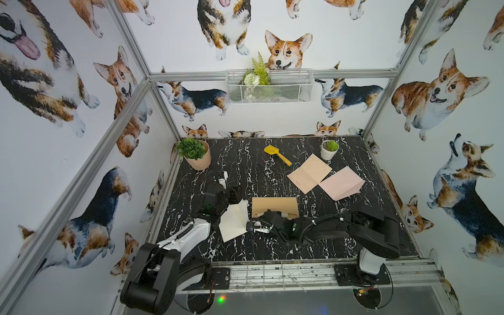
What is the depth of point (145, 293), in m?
0.41
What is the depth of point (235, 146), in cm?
120.2
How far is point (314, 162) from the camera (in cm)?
108.6
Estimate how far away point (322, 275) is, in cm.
77.2
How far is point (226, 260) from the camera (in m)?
0.80
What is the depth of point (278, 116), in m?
1.17
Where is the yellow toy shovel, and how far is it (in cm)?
(271, 150), 115.1 cm
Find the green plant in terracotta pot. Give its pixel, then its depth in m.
(196, 153), 0.960 m
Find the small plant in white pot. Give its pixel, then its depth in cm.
(329, 147), 106.1 cm
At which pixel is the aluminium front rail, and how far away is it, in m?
(274, 277), 0.766 m
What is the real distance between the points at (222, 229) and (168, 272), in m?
0.47
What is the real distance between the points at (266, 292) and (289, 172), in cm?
55.9
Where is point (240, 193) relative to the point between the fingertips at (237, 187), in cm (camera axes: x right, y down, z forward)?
1.9, 1.7, -4.6
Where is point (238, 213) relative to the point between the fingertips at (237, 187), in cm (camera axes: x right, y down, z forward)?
-0.2, 13.2, 4.3
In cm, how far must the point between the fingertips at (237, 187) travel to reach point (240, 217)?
14.2
